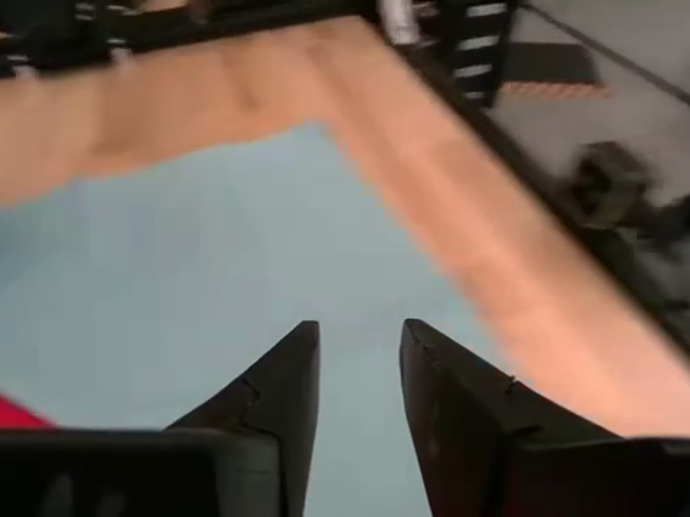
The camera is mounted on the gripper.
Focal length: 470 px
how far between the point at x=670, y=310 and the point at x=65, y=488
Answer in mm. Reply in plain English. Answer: The segment joining the point at x=670, y=310 and the point at x=65, y=488 has a length of 329 millimetres.
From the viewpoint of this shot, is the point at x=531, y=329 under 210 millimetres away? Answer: no
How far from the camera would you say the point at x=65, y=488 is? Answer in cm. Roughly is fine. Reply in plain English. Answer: Seen from the camera, the point at x=65, y=488 lies at a depth of 3 centimetres.
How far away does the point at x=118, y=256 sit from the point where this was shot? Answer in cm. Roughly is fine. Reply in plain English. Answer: The z-distance from the camera to the point at x=118, y=256 is 32 centimetres.
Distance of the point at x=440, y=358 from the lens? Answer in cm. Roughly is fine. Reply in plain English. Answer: From where the picture was taken, the point at x=440, y=358 is about 8 centimetres away.
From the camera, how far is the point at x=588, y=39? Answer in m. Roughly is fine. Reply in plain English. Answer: The point at x=588, y=39 is at a depth of 2.31 metres.
